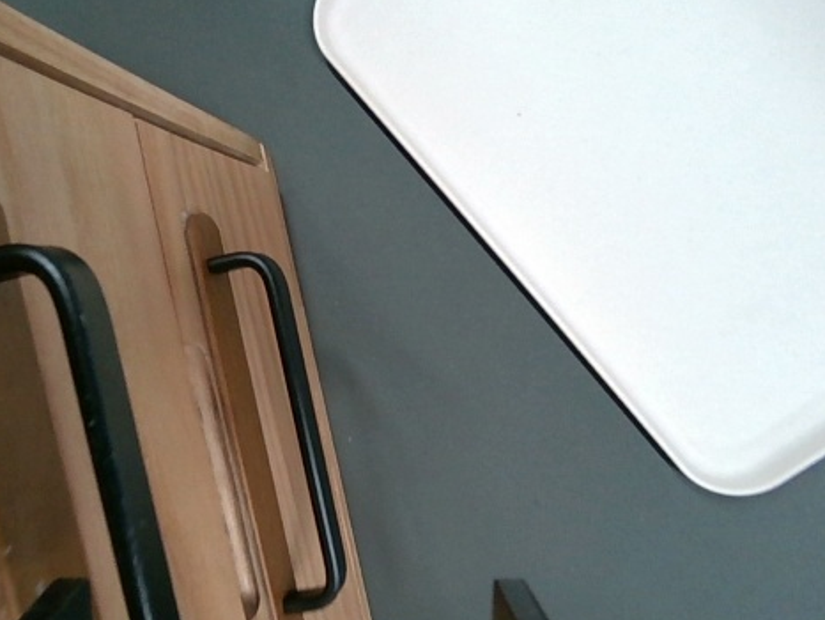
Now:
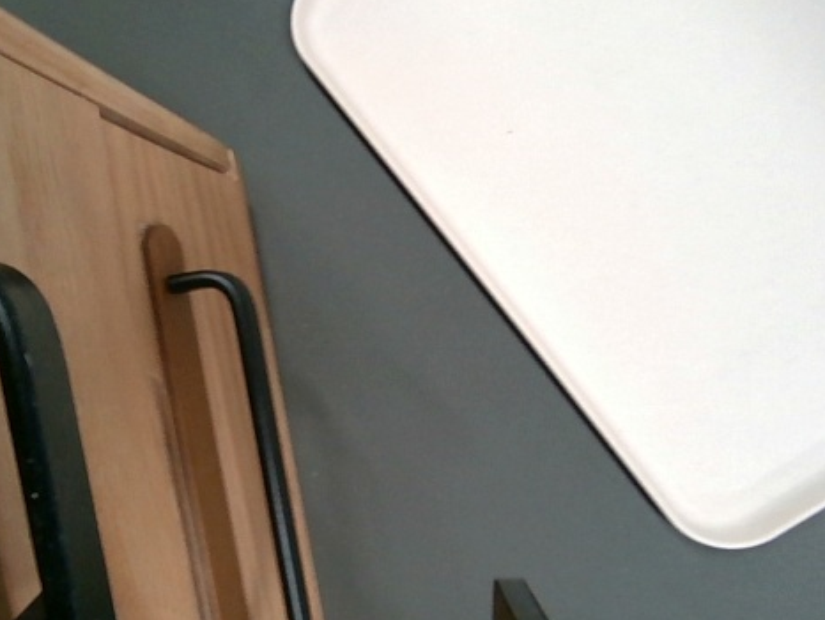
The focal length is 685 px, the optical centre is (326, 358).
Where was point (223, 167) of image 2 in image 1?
[256, 160]
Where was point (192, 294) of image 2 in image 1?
[230, 274]
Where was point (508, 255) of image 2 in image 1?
[522, 229]
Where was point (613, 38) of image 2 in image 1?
[613, 20]
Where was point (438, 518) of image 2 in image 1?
[464, 476]
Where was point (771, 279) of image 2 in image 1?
[771, 240]
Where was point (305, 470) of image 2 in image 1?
[340, 436]
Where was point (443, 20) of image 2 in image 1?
[453, 12]
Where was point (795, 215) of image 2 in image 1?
[793, 179]
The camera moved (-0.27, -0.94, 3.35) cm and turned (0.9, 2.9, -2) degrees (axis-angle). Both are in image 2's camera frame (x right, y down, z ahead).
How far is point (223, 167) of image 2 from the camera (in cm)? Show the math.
Same point in image 1: (256, 160)
Lens distortion: small
Without the rotation = (256, 160) rotated by (-0.9, -2.9, 2) degrees = (228, 167)
Disparity in x = 228 - 223 = 5 px, too small to triangulate
Estimated depth ~ 37.3 cm
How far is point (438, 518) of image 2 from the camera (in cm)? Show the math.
Same point in image 1: (464, 476)
Lens distortion: small
Without the rotation = (464, 476) rotated by (-0.9, -2.9, 2) degrees = (424, 490)
Disparity in y = 490 - 518 = -28 px
Pixels from centre = 490 - 358 = 132 px
Depth = (focal length * move down - pixels from centre * move ahead) / disparity = (685 * (-0.94) - 132 * 3.35) / (-28) = (-643.9 - 442.2) / (-28) = -1086.1 / (-28) = 38.8 cm
